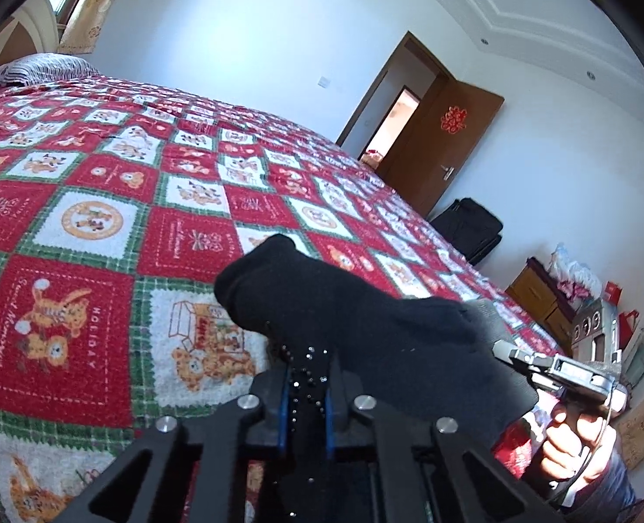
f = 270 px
Identify whichever of the spot at (x=468, y=236) and the spot at (x=289, y=122) lies farther from the camera. Answer in a sentence.
Of the two, the spot at (x=468, y=236) and the spot at (x=289, y=122), the farther is the spot at (x=468, y=236).
is the spot at (x=437, y=270) more distant from the lens than the spot at (x=101, y=170)
yes
Find out if the spot at (x=348, y=73) is farther than 100 cm from the camera
yes
I'd like the distance from the camera to the spot at (x=156, y=159). Answer in a sentence.
The camera sees the spot at (x=156, y=159) at a depth of 28 cm.
